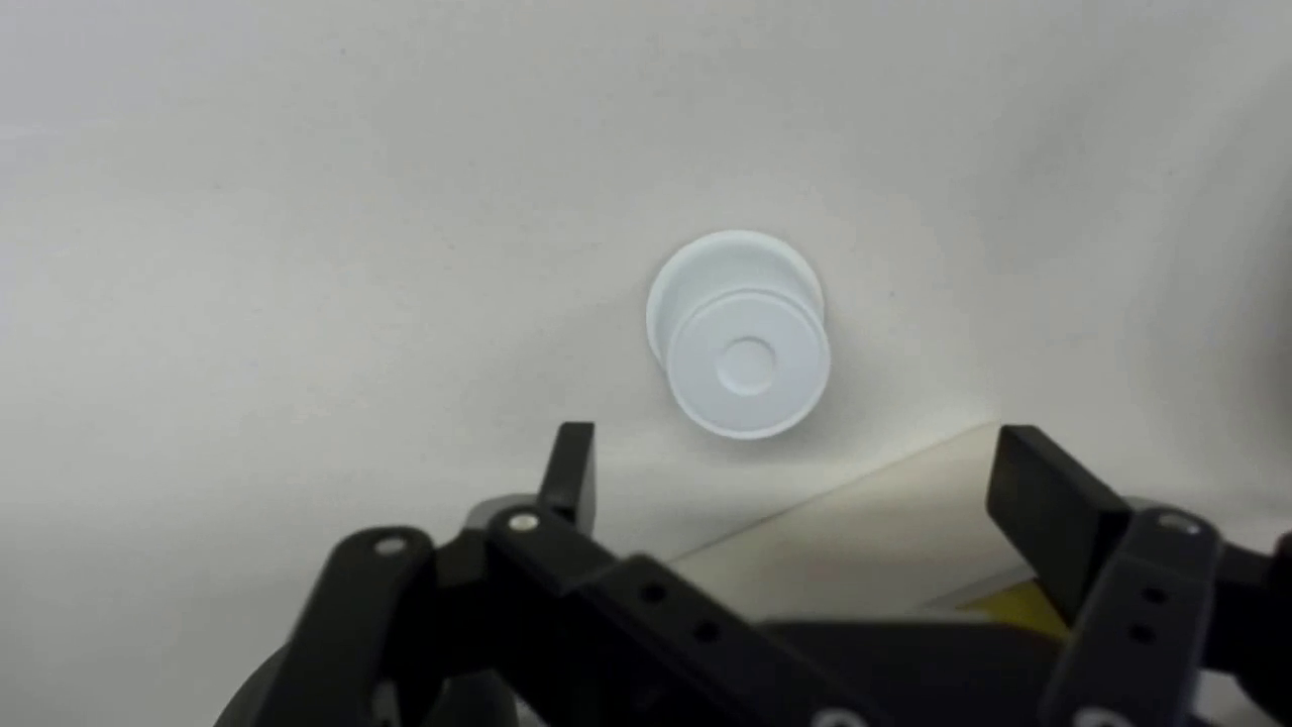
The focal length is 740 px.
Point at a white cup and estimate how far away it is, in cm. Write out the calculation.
Position in the image: (733, 304)
Opposite edges: (725, 232), (750, 438)
Span in the image = √((750 - 725)² + (438 - 232)²) = 208 px
Actual span ≈ 5.7 cm
Depth = focal length · actual span / span in the image = 740 · 5.7 / 208 = 20.3 cm
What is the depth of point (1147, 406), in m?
0.218
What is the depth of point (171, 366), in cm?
22.1
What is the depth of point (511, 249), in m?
0.205
